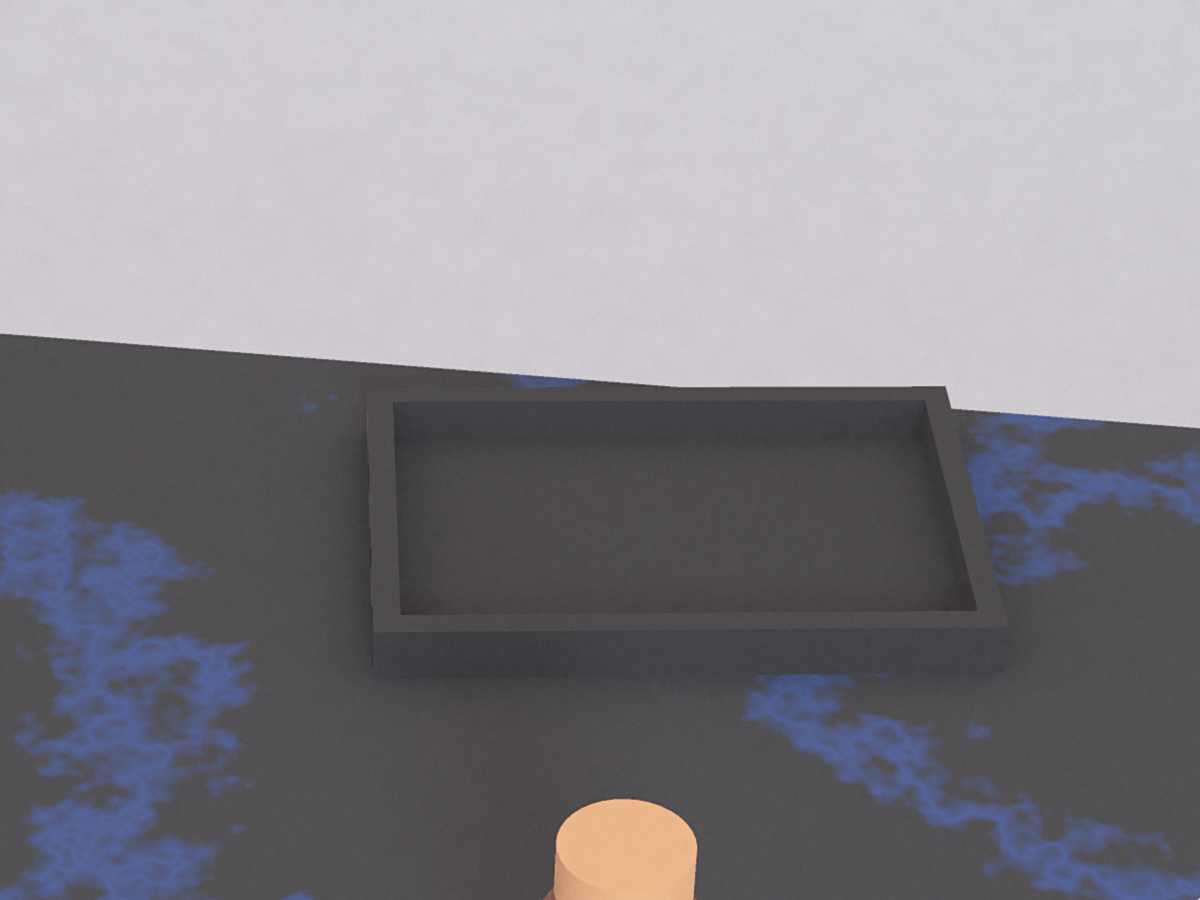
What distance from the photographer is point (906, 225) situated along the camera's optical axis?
2986 mm

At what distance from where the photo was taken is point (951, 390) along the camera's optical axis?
2784 mm

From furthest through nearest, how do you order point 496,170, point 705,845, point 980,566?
point 496,170 → point 980,566 → point 705,845

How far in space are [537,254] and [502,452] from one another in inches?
73.97

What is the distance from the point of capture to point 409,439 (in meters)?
1.055

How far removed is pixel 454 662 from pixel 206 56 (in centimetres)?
226.6

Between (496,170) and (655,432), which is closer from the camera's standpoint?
(655,432)

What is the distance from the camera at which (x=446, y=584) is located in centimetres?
99.8

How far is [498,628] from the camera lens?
961mm

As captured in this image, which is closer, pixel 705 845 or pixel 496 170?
pixel 705 845

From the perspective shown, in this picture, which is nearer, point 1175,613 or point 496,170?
point 1175,613

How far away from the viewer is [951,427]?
1.049 metres

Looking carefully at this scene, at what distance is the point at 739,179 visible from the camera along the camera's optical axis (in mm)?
3036

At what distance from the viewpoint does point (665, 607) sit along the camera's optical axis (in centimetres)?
99.3

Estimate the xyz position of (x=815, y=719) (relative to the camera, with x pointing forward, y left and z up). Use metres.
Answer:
(0.960, -0.058, -0.072)

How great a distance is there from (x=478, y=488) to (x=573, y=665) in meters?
0.087

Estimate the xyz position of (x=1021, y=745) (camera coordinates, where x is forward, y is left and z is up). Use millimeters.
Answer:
(955, -113, -79)

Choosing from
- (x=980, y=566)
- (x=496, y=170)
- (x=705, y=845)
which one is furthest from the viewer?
(x=496, y=170)

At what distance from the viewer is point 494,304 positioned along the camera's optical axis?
2.858 m

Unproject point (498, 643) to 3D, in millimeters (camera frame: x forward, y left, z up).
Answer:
(963, 27, -52)

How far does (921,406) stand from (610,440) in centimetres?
9.3

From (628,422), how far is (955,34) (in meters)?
2.262

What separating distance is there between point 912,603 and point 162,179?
2065 mm
